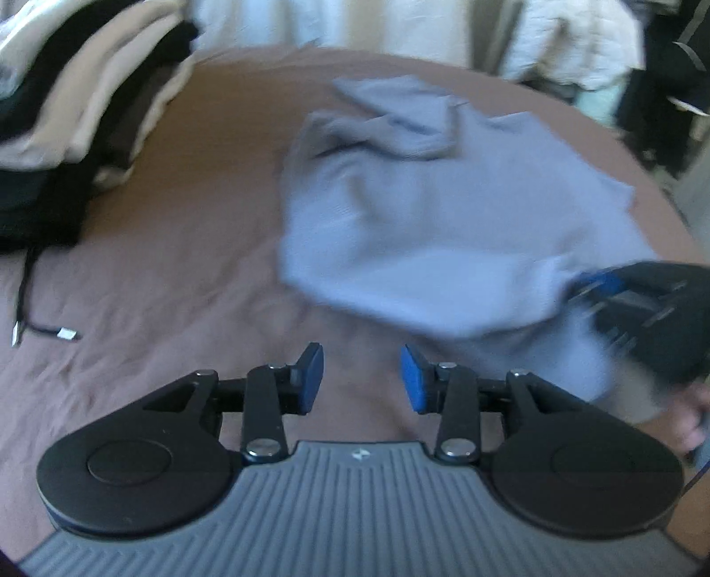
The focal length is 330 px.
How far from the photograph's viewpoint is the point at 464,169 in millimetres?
366

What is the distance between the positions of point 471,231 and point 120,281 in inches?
13.06

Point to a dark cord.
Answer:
(22,292)

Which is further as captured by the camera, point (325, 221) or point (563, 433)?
point (325, 221)

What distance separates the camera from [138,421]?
0.06 meters

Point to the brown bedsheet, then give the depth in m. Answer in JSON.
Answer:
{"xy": [178, 275], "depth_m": 0.249}

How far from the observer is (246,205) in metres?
0.30

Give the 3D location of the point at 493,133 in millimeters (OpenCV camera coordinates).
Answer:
(202, -230, 439)

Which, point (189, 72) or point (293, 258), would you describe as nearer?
point (293, 258)

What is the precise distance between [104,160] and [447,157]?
398 mm

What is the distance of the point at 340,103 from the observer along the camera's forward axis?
0.42 meters

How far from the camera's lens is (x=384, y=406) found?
0.21 meters

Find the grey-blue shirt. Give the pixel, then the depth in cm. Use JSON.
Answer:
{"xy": [444, 231], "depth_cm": 30.4}

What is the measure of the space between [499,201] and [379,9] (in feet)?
2.63

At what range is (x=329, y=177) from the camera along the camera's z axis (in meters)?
0.32

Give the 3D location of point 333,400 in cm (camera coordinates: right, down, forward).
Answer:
(-1.8, 7.6, 20.9)

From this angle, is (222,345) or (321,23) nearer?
(222,345)

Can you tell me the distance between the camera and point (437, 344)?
0.23m

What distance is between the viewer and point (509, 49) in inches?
35.32

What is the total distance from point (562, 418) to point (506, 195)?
1.128 ft
